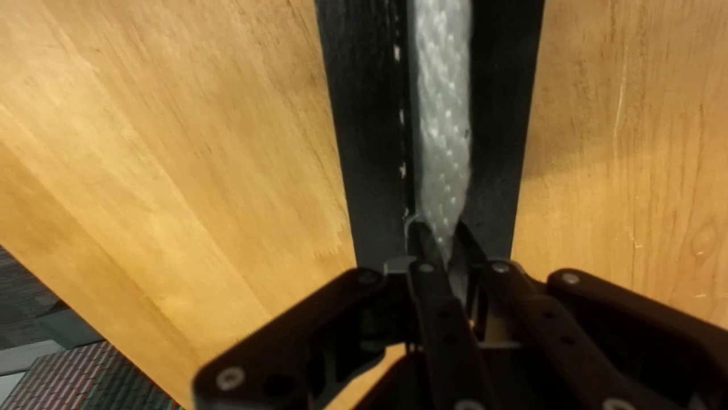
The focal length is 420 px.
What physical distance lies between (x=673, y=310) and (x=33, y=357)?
6.712ft

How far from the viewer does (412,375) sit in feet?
0.28

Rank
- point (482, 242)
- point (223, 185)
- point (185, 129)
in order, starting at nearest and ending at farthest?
point (482, 242) < point (185, 129) < point (223, 185)

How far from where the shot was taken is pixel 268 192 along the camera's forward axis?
240mm

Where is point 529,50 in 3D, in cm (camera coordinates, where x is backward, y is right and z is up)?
(-12.9, 5.1, 4.8)

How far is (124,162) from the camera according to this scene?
233mm

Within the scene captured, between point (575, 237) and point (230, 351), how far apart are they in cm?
21.9

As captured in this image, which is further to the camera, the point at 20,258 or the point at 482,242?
the point at 20,258

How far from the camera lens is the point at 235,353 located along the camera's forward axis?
0.297 ft

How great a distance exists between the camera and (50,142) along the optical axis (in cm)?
22.8

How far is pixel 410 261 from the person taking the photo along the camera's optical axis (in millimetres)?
142

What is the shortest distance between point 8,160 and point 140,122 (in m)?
0.09

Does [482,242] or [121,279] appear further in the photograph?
[121,279]

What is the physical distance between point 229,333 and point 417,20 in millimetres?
278

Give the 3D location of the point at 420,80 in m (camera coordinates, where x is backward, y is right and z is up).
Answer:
(-0.134, 0.017, 0.041)

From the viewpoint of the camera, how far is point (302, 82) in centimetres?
20.0

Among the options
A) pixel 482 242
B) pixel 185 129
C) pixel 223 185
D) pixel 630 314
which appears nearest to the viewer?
pixel 630 314

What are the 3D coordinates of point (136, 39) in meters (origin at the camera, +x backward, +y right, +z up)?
(-0.192, -0.106, 0.077)

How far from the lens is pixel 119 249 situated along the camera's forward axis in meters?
0.28

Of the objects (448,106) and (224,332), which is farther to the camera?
(224,332)

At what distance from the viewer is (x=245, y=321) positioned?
31.3 centimetres

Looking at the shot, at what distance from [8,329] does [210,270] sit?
1.84m

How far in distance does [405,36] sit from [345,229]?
144 mm
